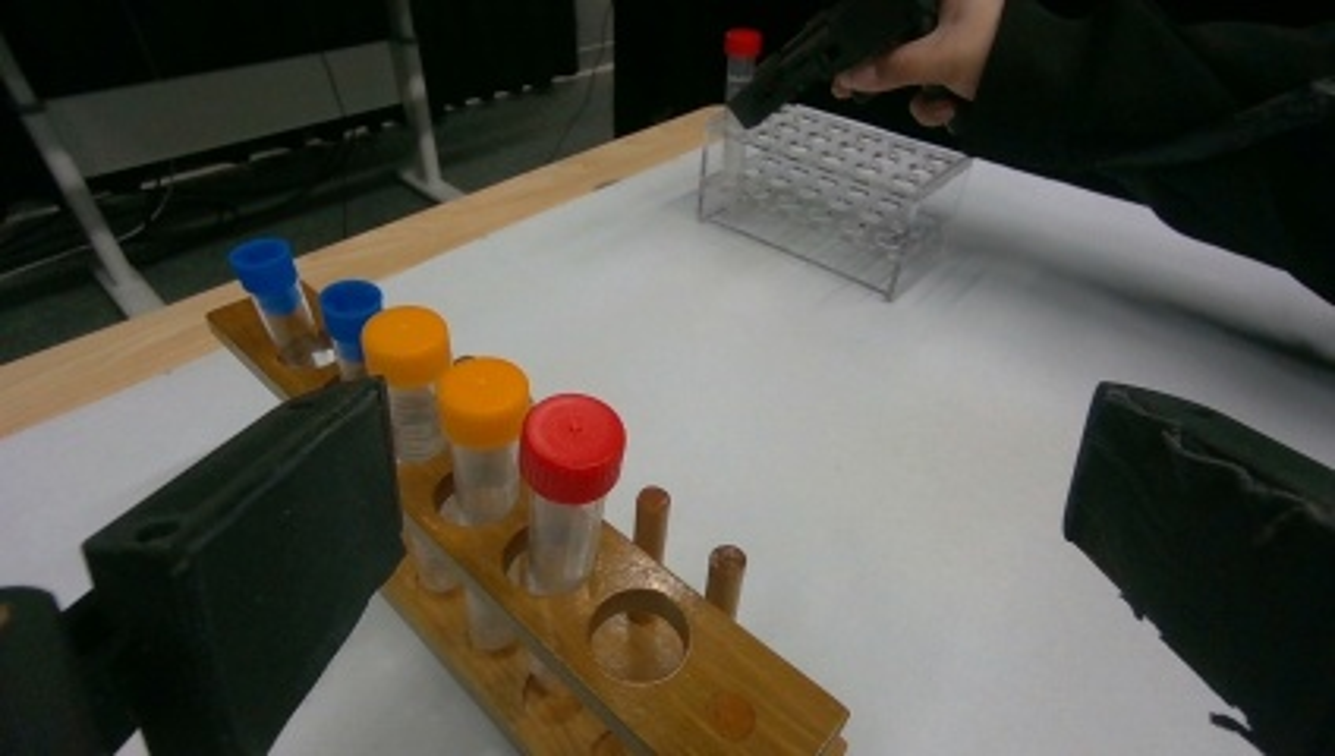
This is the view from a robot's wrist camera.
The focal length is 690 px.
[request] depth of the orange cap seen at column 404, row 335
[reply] about 0.170 m
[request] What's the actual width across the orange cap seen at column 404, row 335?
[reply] about 0.020 m
